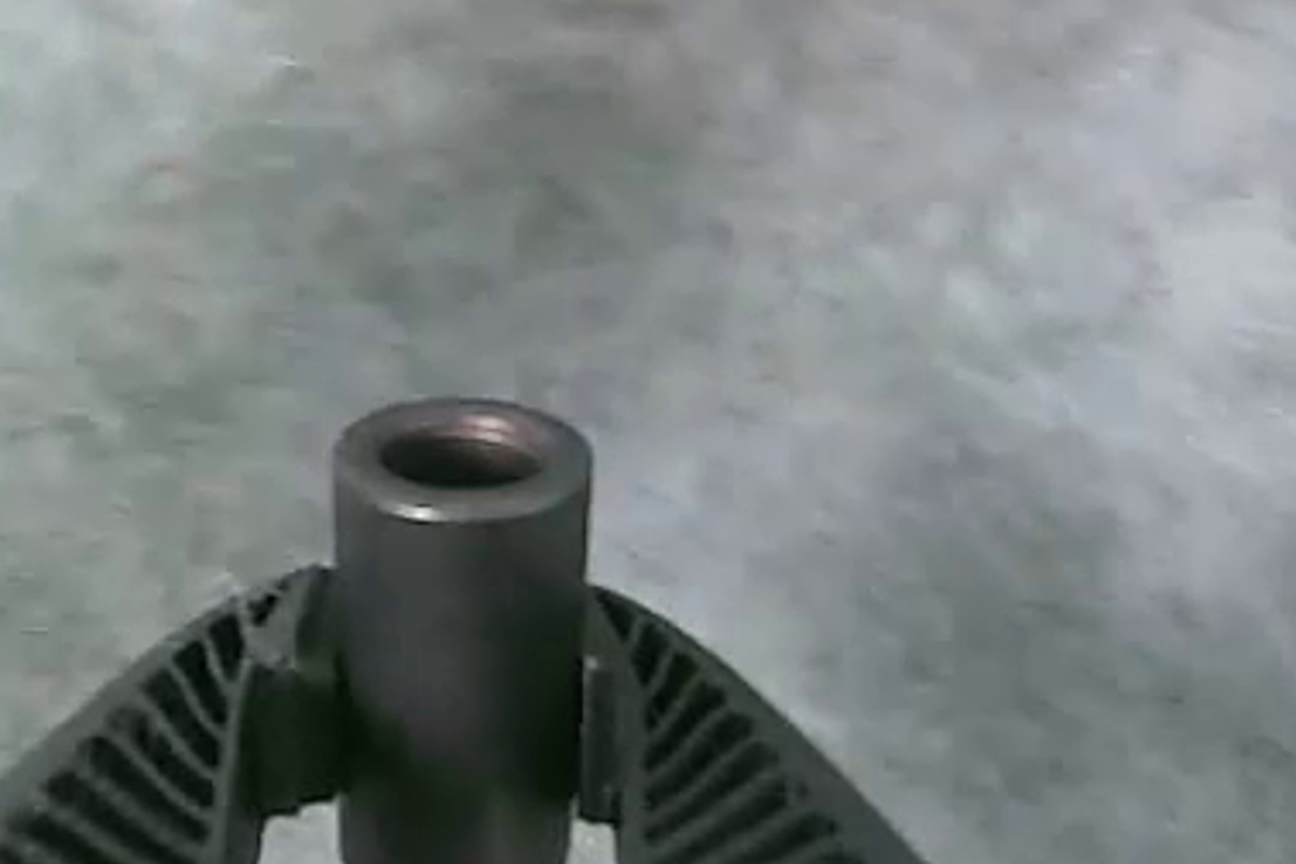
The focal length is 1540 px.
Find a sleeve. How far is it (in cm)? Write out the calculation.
Location: (457, 642)
Edges: (334, 660), (581, 660)
Size in the image = 581 − 334 = 247 px
Physical size ≈ 1.9 cm
Distance = focal length × physical size ÷ size in the image = 1540 × 1.9 ÷ 247 = 11.8 cm
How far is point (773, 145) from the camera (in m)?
0.242
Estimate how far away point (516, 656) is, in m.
0.113
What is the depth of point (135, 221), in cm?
25.1
